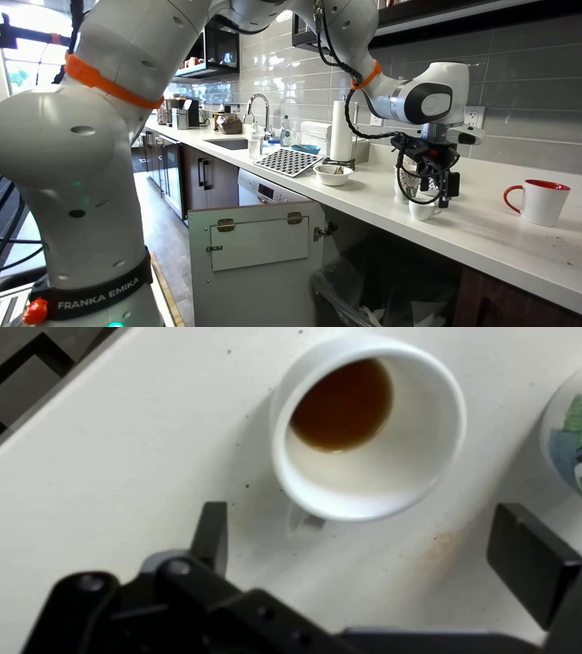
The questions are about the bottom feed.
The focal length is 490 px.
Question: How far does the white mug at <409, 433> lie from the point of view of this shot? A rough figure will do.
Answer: roughly 18 cm

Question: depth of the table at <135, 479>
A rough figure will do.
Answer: roughly 20 cm

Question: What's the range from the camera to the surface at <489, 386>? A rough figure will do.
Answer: roughly 21 cm

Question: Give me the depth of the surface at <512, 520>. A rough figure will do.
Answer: roughly 15 cm

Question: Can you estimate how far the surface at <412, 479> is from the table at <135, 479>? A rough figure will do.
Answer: roughly 11 cm

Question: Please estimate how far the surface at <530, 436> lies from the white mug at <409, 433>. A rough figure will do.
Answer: roughly 8 cm

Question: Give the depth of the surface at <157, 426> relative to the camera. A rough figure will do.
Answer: roughly 19 cm

